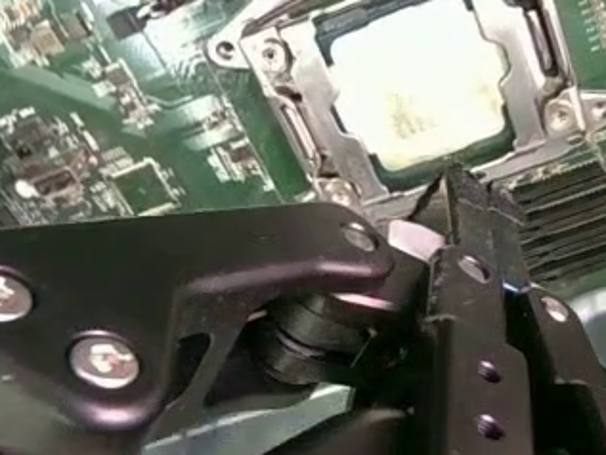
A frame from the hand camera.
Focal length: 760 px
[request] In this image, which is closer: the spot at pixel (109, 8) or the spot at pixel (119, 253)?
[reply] spot at pixel (119, 253)
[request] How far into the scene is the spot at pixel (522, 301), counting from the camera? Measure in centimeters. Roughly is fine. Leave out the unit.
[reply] 12
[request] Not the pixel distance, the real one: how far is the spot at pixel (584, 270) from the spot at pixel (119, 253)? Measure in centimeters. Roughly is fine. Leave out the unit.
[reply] 19
